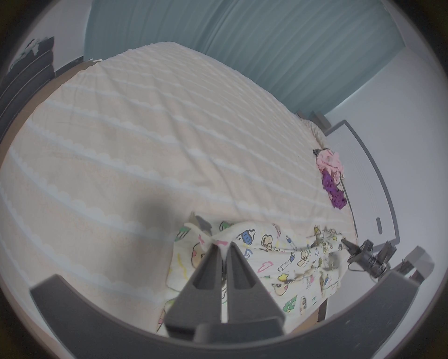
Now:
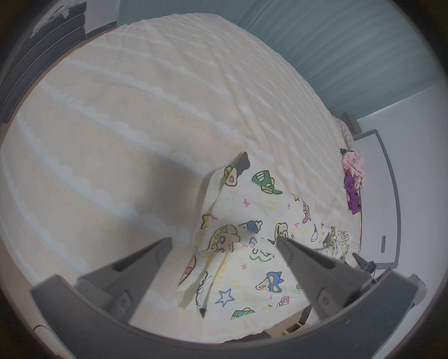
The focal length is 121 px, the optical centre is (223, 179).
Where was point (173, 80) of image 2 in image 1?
[118, 141]
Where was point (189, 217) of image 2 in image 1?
[152, 278]
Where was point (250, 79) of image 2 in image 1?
[202, 112]
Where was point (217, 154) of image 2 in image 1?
[168, 214]
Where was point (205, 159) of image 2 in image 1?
[156, 222]
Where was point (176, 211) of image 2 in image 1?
[140, 275]
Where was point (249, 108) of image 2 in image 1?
[200, 148]
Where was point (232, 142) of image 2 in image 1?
[182, 195]
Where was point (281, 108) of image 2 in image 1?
[238, 134]
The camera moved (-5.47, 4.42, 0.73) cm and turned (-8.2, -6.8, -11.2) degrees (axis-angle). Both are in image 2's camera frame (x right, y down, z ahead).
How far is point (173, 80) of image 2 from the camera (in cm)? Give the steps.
Same point in image 1: (118, 141)
Lens distortion: too large to triangulate
Estimated depth ≈ 15.3 cm
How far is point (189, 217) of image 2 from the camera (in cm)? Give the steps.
Same point in image 1: (152, 278)
Lens distortion: too large to triangulate
Estimated depth ≈ 12.6 cm
